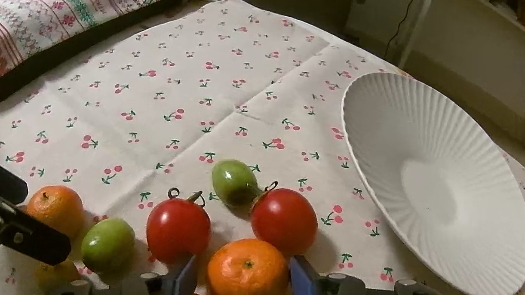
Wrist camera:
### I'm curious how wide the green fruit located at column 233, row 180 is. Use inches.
approximately 1.1 in

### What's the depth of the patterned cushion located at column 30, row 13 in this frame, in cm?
approximately 25.7 cm

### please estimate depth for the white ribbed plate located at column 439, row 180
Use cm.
approximately 24.4 cm

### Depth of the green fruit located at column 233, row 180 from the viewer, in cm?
approximately 19.7 cm

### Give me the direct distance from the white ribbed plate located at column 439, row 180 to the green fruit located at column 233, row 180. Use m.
approximately 0.184 m

